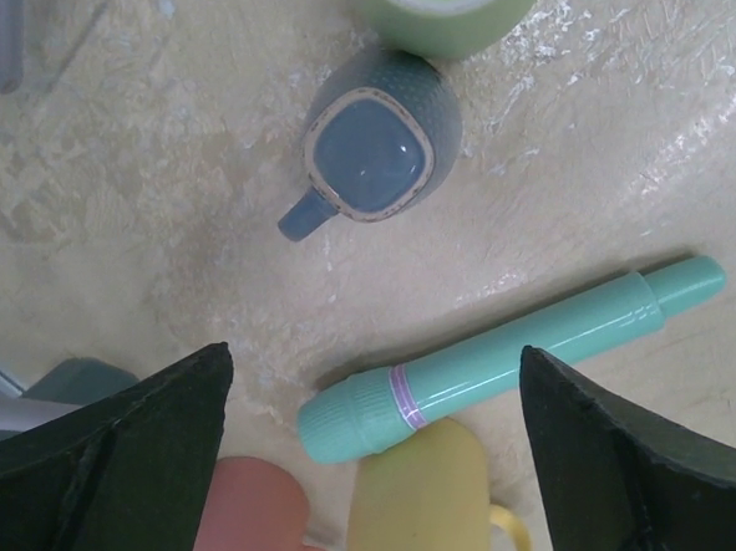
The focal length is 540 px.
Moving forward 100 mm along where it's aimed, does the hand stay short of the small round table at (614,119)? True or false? This image doesn't seem to have a small round table in it.
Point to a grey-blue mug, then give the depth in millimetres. (372,153), 182 mm
